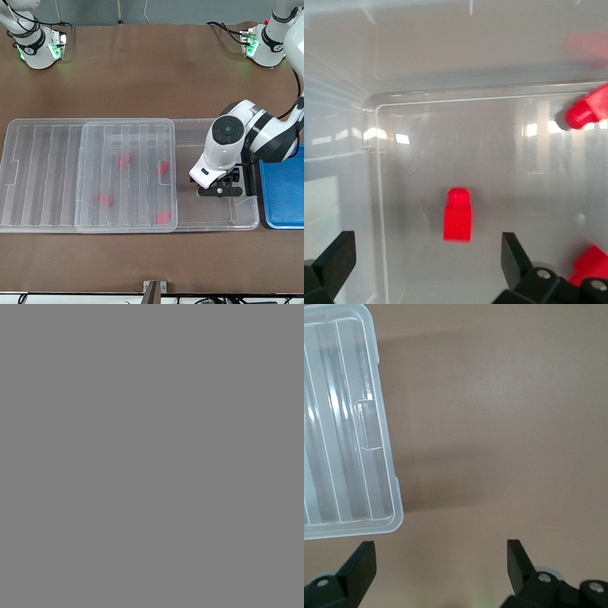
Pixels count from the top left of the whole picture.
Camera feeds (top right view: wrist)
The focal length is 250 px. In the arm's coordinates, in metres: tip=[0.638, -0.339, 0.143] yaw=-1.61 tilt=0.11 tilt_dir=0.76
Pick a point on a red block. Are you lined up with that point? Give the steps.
Red block: at (458, 216)
Where the gripper would land: (443, 205)
Error right in the image: about 0.016 m
Error up in the image: about -0.010 m
Image right, in the arm's axes = (cos(yaw), sin(yaw)) = (cos(-1.61), sin(-1.61)) = (-0.039, -0.999)
Image up, in the arm's axes = (-sin(yaw), cos(yaw)) = (0.999, -0.039)
Move = error right * image right + error up * image up = 0.016 * (-0.039, -0.999) + (-0.010) * (0.999, -0.039) = (-0.011, -0.016) m
Target = tip + move = (0.638, -0.339) + (-0.011, -0.016) = (0.627, -0.355) m
Length of the move = sqrt((-0.011)^2 + (-0.016)^2) = 0.019 m
Lined up (within 0.02 m)? 0.019 < 0.02, so yes
